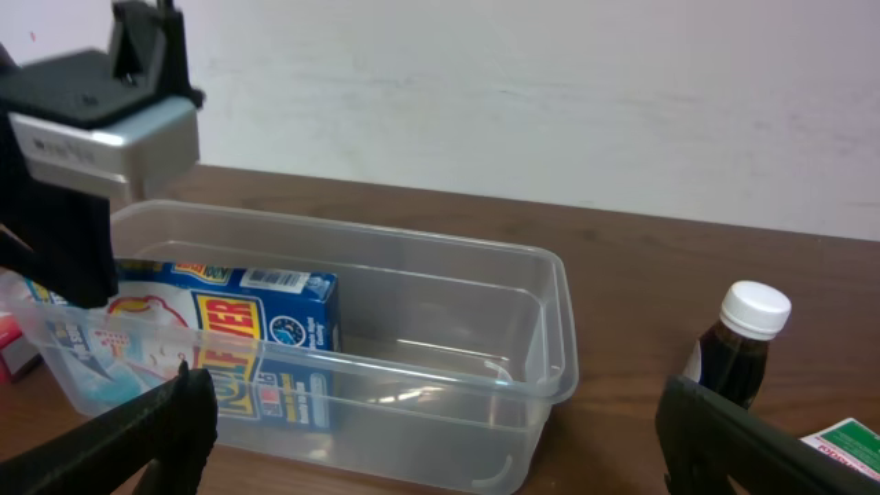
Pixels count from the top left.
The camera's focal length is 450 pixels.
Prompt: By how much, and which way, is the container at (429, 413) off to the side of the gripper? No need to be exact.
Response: Left by 4 mm.

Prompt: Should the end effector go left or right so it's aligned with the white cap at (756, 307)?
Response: Right.

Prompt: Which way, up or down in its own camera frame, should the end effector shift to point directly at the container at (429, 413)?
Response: Down.

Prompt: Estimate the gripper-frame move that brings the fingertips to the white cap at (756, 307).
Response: Right by 172 mm, down by 58 mm, forward by 132 mm.

